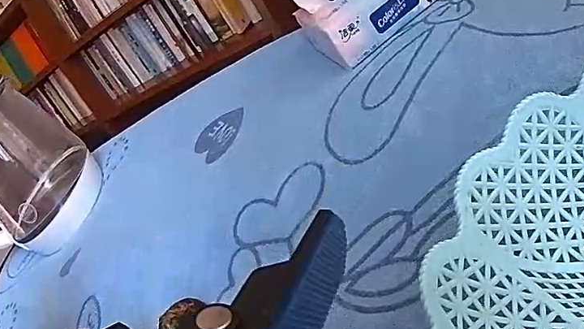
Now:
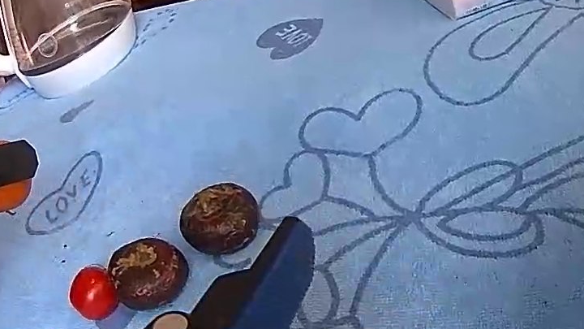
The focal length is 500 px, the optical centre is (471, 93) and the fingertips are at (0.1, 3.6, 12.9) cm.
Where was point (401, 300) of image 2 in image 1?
out of view
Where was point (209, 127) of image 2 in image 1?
[167, 249]
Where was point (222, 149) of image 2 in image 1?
[180, 267]
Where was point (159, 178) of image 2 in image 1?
[141, 307]
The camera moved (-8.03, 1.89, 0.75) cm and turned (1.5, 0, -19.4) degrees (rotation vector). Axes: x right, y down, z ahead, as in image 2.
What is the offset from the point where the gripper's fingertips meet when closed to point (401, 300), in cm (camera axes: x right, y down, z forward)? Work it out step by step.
Same point in image 1: out of view, so can't triangulate
Depth ≈ 19.3 cm
Right of the camera ≈ -2.9 cm
Down from the camera ≈ 8.6 cm
Offset = (right, down, depth) - fingertips = (-2.9, 8.6, 19.3) - (0.1, 3.6, 12.9) = (-3.0, 5.0, 6.4) cm
If I closed now, would that point be between the fingertips? no
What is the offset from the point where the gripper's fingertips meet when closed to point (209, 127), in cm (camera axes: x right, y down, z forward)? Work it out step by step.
Same point in image 1: (167, 249)
Lens distortion: too large to triangulate
Depth ≈ 31.2 cm
Right of the camera ≈ -18.2 cm
Down from the camera ≈ 2.4 cm
Offset = (right, down, depth) - fingertips = (-18.2, 2.4, 31.2) - (0.1, 3.6, 12.9) = (-18.3, -1.2, 18.3) cm
If I closed now, would that point be between the fingertips? no
